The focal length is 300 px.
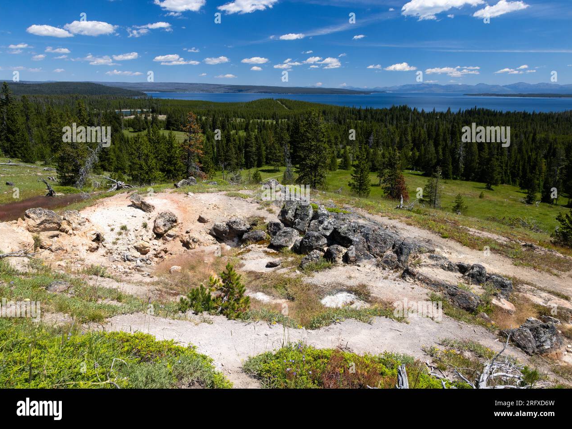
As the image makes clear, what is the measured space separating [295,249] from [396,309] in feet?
30.7

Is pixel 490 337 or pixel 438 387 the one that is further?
pixel 490 337

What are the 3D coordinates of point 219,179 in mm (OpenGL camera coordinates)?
(-8799, 4597, -39268)

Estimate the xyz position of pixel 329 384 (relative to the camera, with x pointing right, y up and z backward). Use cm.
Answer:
(93, -364, -631)

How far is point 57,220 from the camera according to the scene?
1951 cm

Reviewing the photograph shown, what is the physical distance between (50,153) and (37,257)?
244 ft

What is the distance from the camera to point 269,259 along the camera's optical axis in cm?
2056

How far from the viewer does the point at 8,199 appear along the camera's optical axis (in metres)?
31.2

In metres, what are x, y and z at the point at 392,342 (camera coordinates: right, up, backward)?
(3.73, -4.51, -10.38)

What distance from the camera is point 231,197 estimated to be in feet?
95.4

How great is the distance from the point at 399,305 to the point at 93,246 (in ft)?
63.8

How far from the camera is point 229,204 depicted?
90.7 ft

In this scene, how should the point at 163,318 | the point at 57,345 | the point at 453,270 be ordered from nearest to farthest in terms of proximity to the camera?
the point at 57,345
the point at 163,318
the point at 453,270

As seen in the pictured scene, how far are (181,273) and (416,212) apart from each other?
2327 cm

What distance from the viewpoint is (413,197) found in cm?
7843

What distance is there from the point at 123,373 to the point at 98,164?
230 ft

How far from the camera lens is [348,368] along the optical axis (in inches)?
277

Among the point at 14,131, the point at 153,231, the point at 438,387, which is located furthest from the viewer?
the point at 14,131

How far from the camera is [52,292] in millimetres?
10995

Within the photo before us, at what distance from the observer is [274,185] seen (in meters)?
32.5

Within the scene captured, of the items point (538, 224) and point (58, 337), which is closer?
point (58, 337)

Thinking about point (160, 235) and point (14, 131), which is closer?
point (160, 235)

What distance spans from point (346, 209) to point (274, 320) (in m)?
17.5
